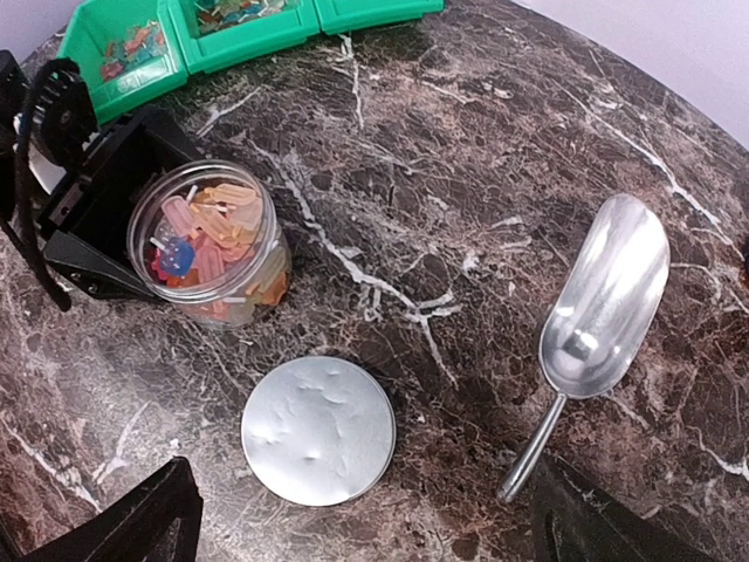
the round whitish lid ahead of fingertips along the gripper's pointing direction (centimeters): 8.8
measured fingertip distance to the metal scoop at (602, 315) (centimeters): 15.2
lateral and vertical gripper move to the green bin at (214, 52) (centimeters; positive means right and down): (-12.9, -14.0)
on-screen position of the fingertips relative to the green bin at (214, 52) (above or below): below
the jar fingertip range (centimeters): 17.3
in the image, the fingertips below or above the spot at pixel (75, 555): above
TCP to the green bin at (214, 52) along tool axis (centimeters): 28.2
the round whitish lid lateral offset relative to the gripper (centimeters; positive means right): -2.4
